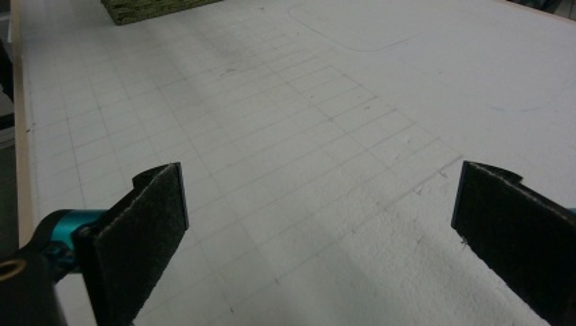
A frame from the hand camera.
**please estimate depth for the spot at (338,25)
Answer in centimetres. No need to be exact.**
About 33 centimetres

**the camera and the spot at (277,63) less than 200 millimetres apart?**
No

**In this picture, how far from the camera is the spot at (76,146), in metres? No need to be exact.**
About 0.21 metres

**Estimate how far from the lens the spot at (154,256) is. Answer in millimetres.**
About 74 millimetres

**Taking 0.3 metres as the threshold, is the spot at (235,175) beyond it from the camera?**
No

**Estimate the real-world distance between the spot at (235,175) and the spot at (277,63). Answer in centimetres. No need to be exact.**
About 14 centimetres

